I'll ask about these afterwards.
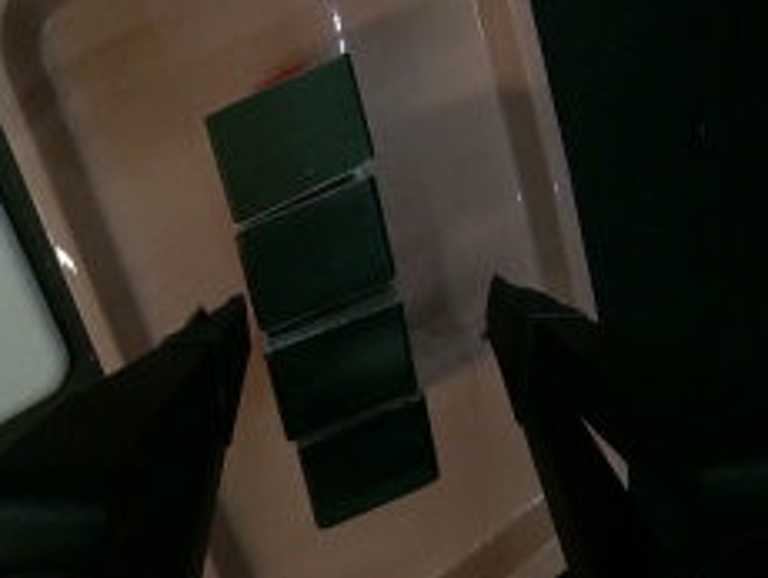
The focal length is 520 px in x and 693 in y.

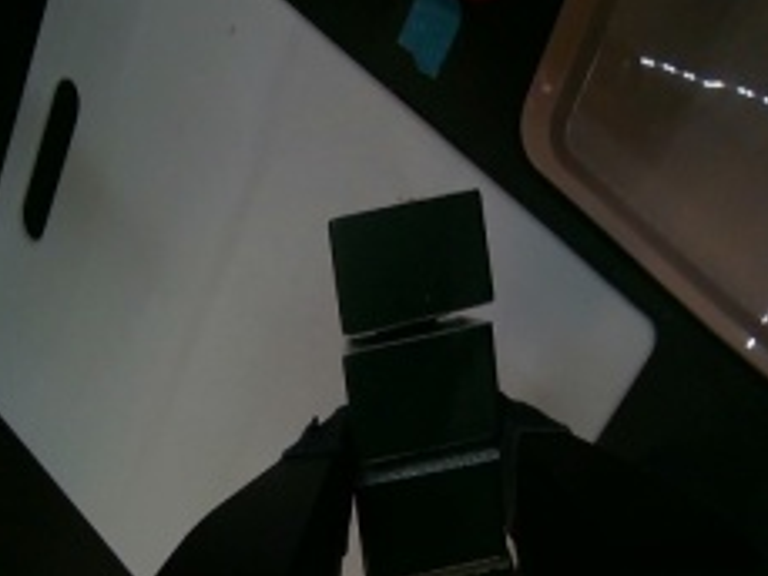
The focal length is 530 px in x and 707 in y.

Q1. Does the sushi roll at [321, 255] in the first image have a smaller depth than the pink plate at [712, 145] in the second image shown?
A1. Yes.

